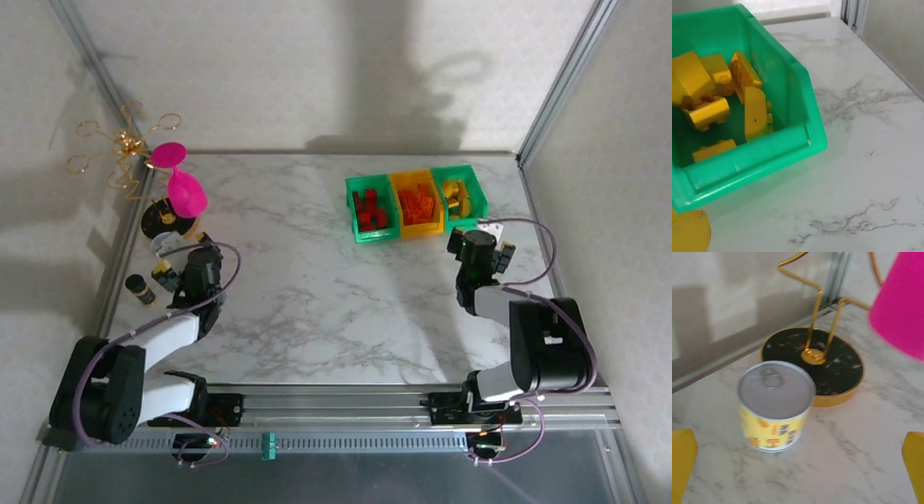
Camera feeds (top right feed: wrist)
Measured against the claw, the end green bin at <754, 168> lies left.
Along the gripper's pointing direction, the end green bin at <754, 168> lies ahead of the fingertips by 82 millimeters.
